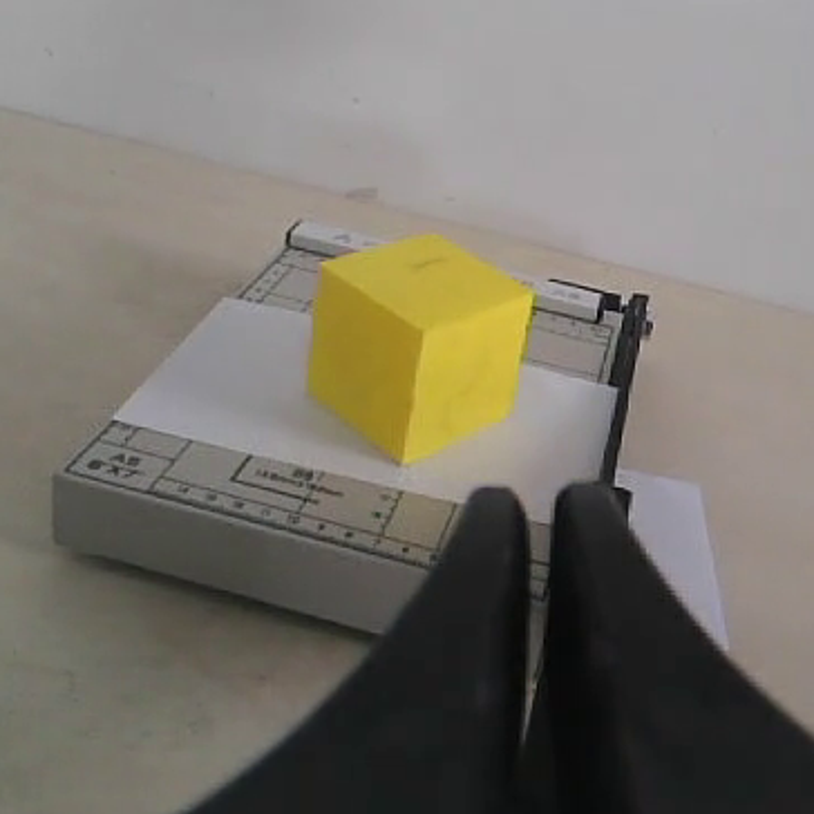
**Question:** What's the minimum gripper opening that fits around the cube in centimetres?
**Answer:** 8.3

**Question:** distance from camera to the cube in centimetres?
**Answer:** 39.6

